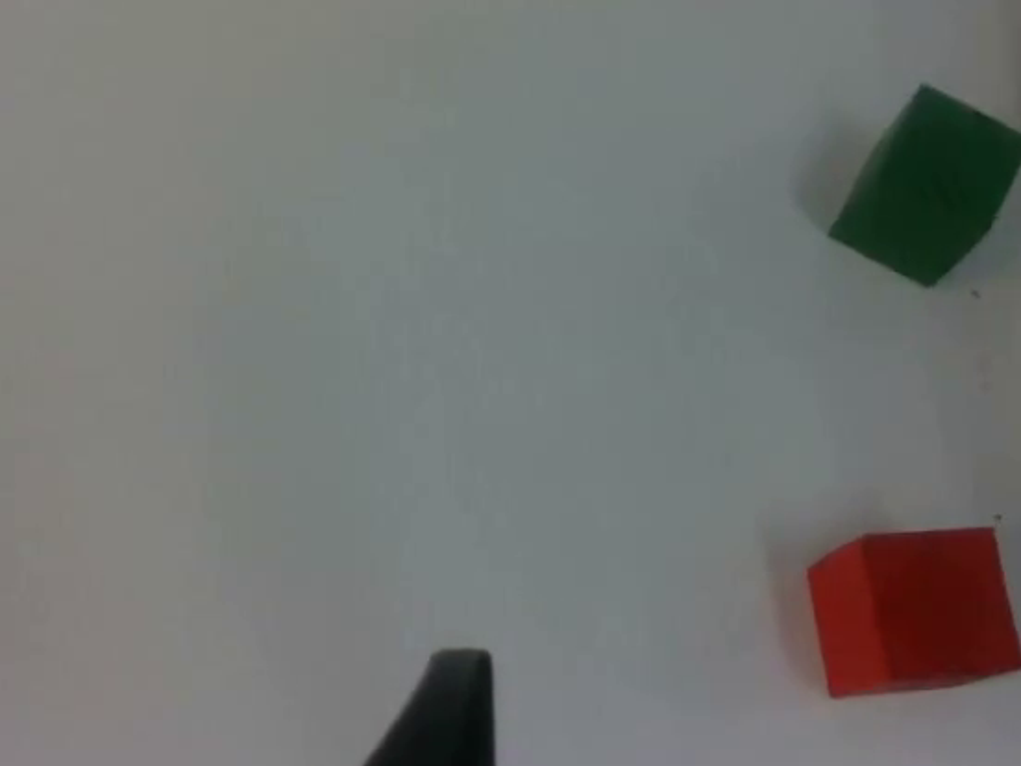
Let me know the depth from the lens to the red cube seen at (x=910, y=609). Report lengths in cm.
approximately 38.1 centimeters
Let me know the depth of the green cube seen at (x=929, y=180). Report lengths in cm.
approximately 44.3 centimeters
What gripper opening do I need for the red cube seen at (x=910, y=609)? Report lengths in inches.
approximately 2.7 inches
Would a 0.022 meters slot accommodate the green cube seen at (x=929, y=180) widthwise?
no
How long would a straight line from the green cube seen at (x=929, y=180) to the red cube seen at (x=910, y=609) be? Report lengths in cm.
approximately 17.0 centimeters
